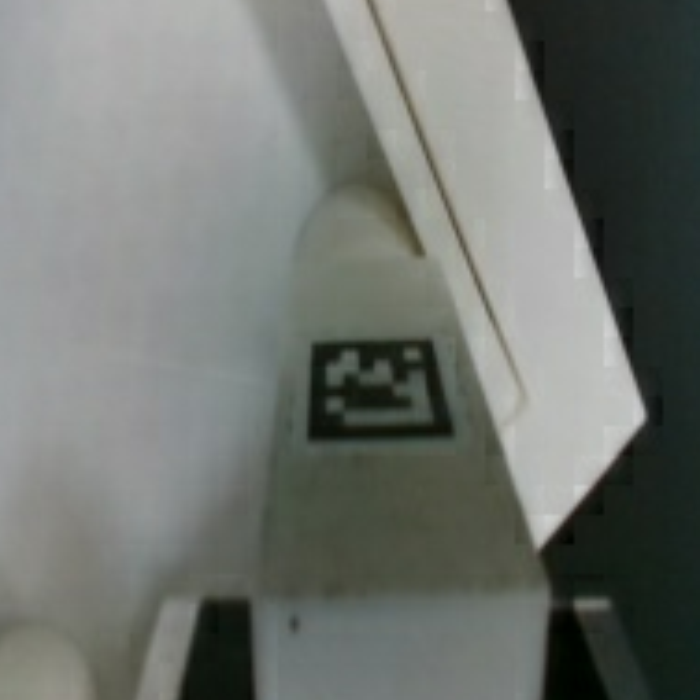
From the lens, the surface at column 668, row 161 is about 15.5 cm away.
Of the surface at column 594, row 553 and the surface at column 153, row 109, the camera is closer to the surface at column 153, row 109.
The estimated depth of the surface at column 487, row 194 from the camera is 12.4 cm.
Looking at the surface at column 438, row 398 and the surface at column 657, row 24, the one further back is the surface at column 657, row 24.
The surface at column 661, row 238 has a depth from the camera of 16.0 cm.
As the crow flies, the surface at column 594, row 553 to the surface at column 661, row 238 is 5.6 cm.
